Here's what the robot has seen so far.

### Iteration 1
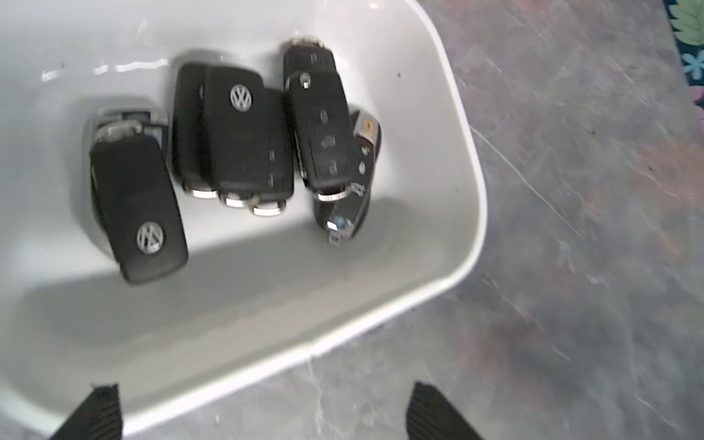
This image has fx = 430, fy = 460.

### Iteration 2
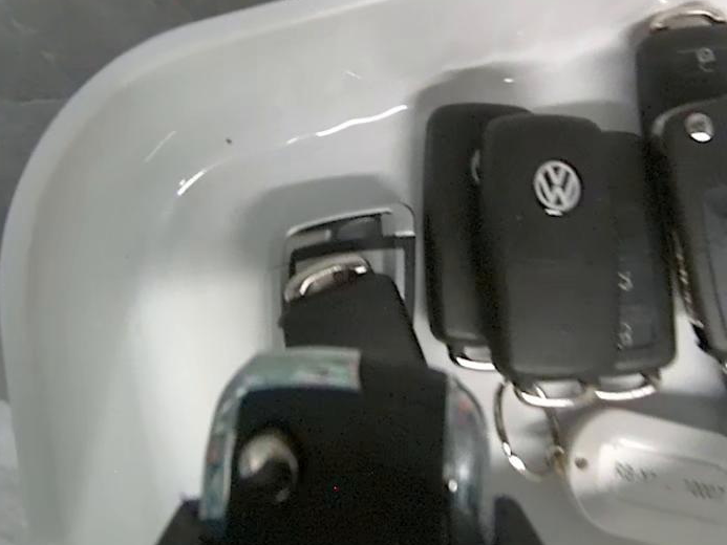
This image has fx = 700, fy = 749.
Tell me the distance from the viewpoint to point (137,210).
approximately 197 millimetres
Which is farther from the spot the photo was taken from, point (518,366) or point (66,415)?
point (518,366)
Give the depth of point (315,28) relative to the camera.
approximately 148 millimetres
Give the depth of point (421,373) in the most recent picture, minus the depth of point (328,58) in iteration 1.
-178 millimetres
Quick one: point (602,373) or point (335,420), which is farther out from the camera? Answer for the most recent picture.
point (602,373)
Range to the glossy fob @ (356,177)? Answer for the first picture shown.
approximately 256 millimetres
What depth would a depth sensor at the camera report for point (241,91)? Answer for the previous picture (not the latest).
approximately 208 millimetres
